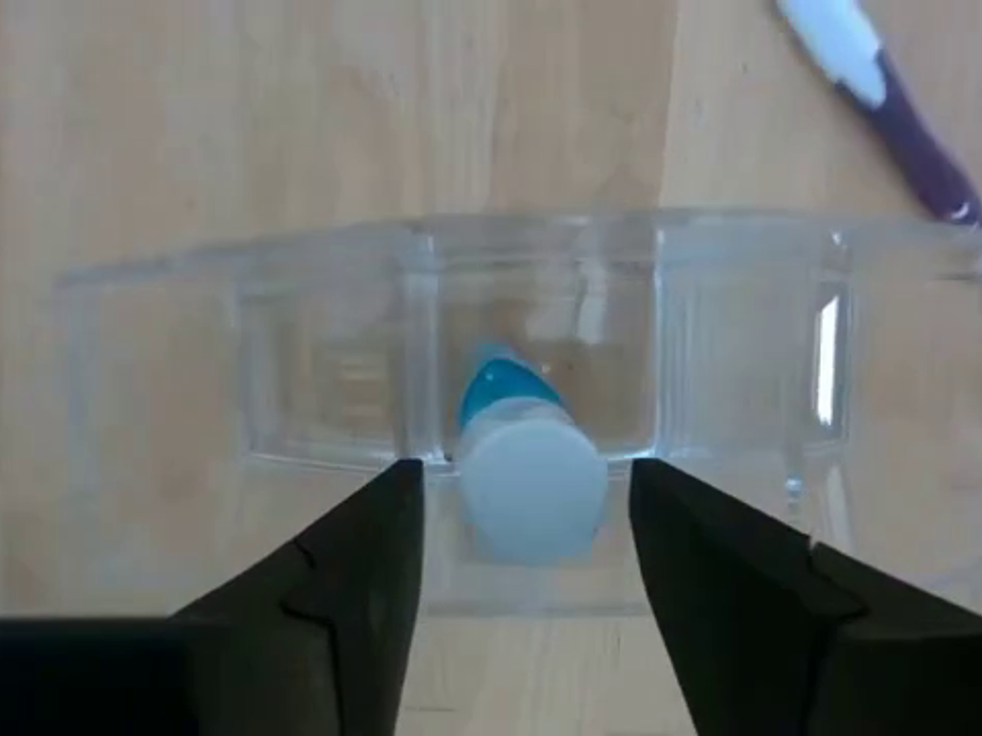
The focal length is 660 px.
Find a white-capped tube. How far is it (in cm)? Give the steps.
Pixel: (526, 475)
Edges: (457, 457), (604, 457)
Span in the image = 604 - 457 = 147 px
Actual span ≈ 2.3 cm
Depth = focal length * actual span / span in the image = 660 * 2.3 / 147 = 10.3 cm
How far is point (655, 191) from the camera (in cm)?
18.3
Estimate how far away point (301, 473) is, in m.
0.193
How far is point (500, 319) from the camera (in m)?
0.188
